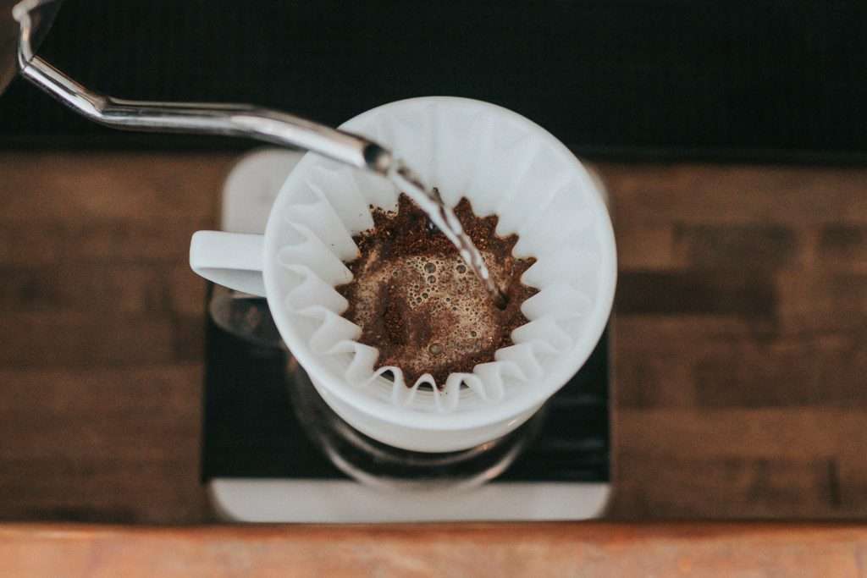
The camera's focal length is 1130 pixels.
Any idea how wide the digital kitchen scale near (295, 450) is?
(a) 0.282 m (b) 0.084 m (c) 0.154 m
c
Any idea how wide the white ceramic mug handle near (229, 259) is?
0.017 m
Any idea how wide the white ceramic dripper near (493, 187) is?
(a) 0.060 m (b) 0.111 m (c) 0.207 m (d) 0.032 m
b
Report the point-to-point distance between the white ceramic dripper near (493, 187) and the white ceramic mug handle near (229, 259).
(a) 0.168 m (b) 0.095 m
b
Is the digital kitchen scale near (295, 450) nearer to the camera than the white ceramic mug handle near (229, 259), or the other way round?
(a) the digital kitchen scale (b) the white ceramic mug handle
b
